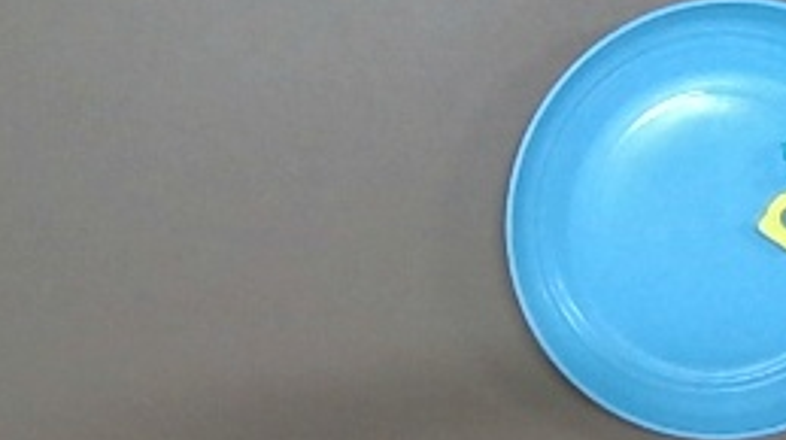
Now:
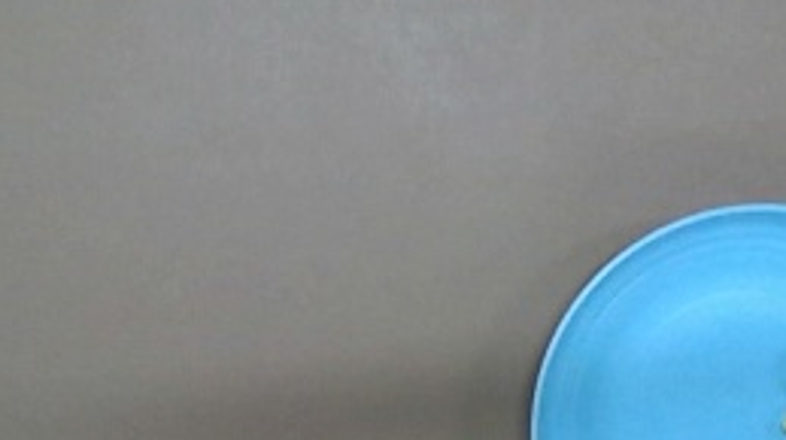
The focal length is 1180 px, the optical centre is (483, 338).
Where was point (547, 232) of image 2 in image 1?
[519, 36]
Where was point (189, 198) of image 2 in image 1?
[163, 10]
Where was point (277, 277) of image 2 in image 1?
[253, 88]
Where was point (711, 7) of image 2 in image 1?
out of view
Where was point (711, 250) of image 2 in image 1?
[681, 48]
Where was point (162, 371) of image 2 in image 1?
[143, 185]
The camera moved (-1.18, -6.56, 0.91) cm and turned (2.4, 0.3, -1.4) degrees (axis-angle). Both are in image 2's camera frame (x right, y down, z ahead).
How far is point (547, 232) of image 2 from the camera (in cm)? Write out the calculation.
Same point in image 1: (519, 36)
Lens distortion: small
With the camera's turn undone = (519, 36) rotated by (-2.4, -0.3, 1.4) degrees = (519, 89)
Disparity in y = 89 - 232 = -143 px
Pixels from centre = 89 - 338 = -249 px
Depth = (focal length * move down - pixels from centre * move ahead) / disparity = (1180 * (-6.56) - (-249) * 0.91) / (-143) = (-7740.8 - (-226.59)) / (-143) = -7514.21 / (-143) = 52.5 cm
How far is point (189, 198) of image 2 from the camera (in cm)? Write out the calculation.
Same point in image 1: (163, 10)
Lens distortion: small
With the camera's turn undone = (163, 10) rotated by (-2.4, -0.3, 1.4) degrees = (167, 55)
Disparity in y = 55 - 198 = -143 px
Pixels from centre = 55 - 338 = -283 px
Depth = (focal length * move down - pixels from centre * move ahead) / disparity = (1180 * (-6.56) - (-283) * 0.91) / (-143) = (-7740.8 - (-257.53)) / (-143) = -7483.27 / (-143) = 52.3 cm
